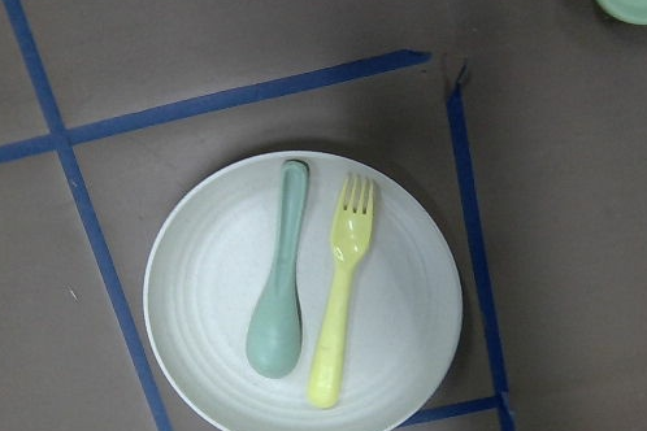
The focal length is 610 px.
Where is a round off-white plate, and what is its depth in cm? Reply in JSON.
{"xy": [208, 265], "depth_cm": 40.0}
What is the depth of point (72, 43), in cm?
35.6
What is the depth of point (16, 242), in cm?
39.5
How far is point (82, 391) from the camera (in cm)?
43.2
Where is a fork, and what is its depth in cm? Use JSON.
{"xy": [350, 239], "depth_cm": 38.5}
